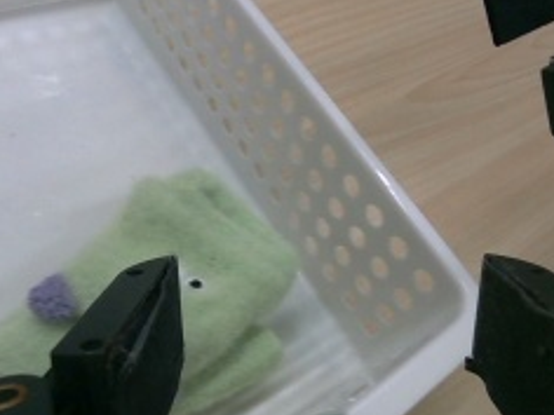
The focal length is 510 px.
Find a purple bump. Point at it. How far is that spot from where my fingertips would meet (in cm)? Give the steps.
Where the fingertips would meet: at (334, 287), depth ≈ 11.4 cm
Purple bump: at (52, 296), depth ≈ 16.6 cm
Ahead = object depth - fingertip depth = 16.6 - 11.4 = 5.2 cm
Right of the fingertips ≈ -8.8 cm
Down from the fingertips ≈ 0.7 cm
Total distance = sqrt(ahead^2 + right^2 + down^2) = sqrt(5.2^2 + (-8.8)^2 + 0.7^2) = 10.2 cm
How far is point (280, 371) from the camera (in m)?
0.22
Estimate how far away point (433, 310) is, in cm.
18.3
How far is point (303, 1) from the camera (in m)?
0.35
